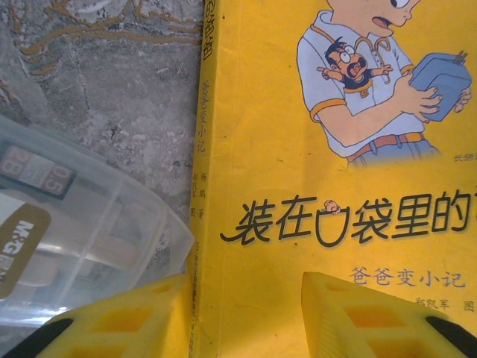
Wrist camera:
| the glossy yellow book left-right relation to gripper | Right. |
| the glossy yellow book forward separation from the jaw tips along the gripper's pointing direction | 2.4 cm. |
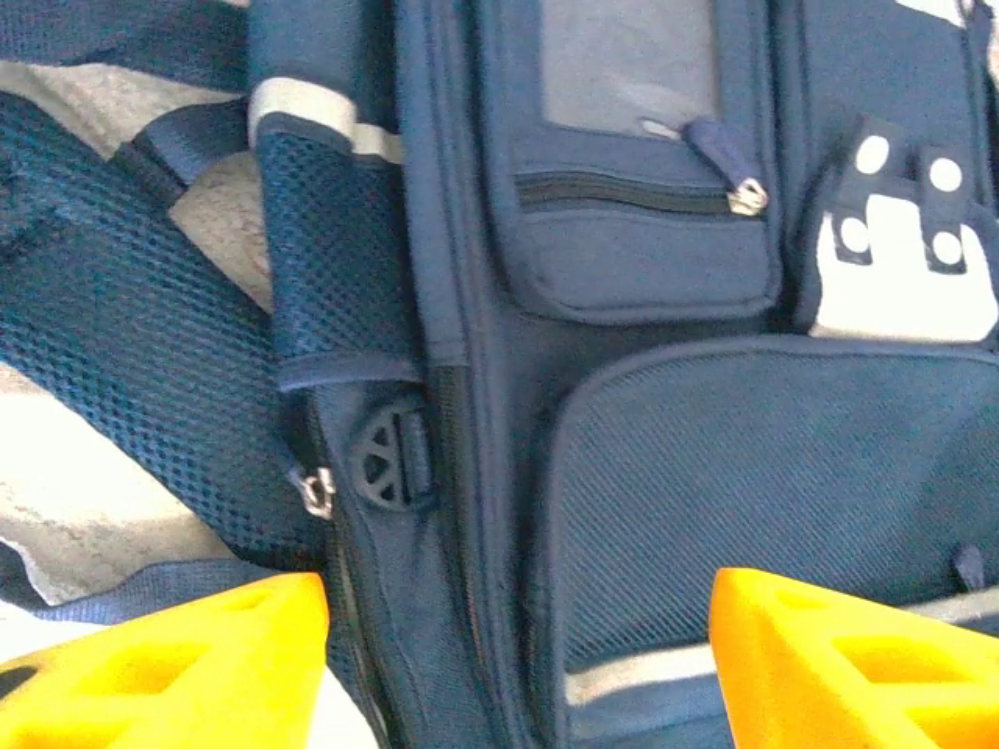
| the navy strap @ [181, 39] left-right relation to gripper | Left. |
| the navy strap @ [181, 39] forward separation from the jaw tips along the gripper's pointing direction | 11.8 cm. |
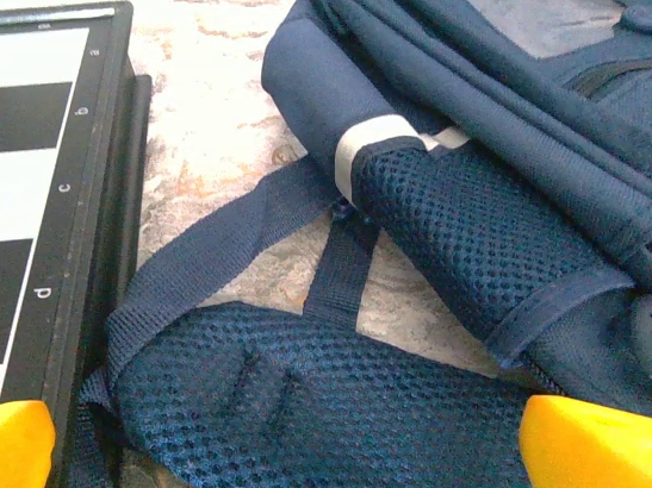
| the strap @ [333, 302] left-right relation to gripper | Right. |
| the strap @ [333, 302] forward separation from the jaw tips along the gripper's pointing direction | 7.7 cm. |
